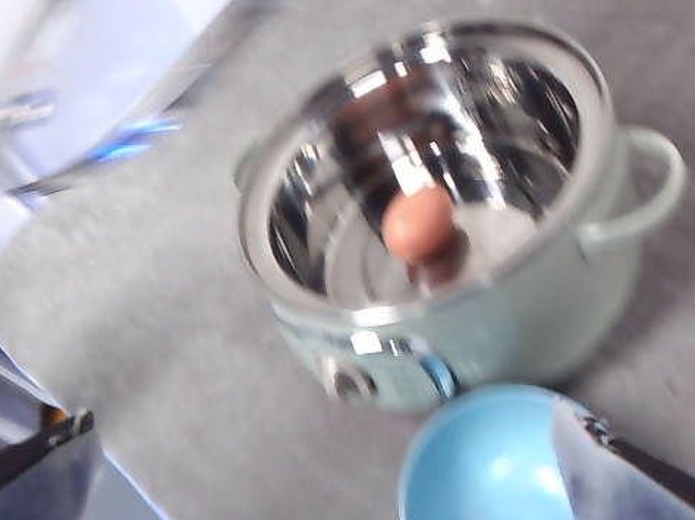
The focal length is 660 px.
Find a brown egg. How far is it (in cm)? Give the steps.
Position in the image: (417, 221)
Edges: (382, 232), (451, 219)
Size in pixels = sqrt((451 - 382)^2 + (232 - 219)^2) = 70 px
Physical size ≈ 4.7 cm
Distance from the camera = focal length * physical size / size in pixels = 660 * 4.7 / 70 = 44.3 cm
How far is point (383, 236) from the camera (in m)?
0.505
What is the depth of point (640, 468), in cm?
10.6
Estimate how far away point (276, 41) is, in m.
0.839
